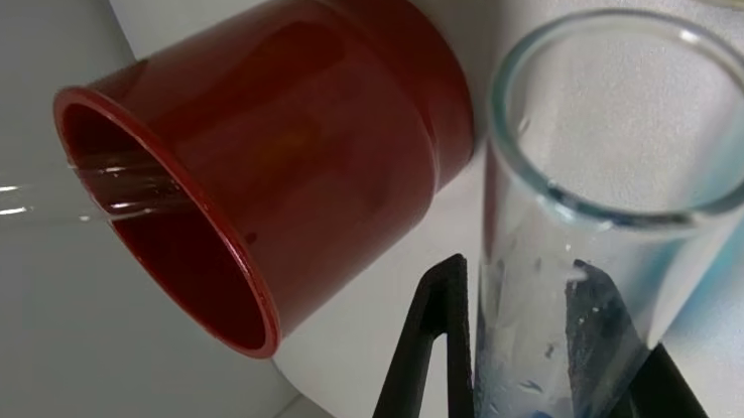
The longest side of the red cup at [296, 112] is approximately 0.11 m.
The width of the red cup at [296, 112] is 0.07 m.
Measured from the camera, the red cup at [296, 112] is 0.16 m away.
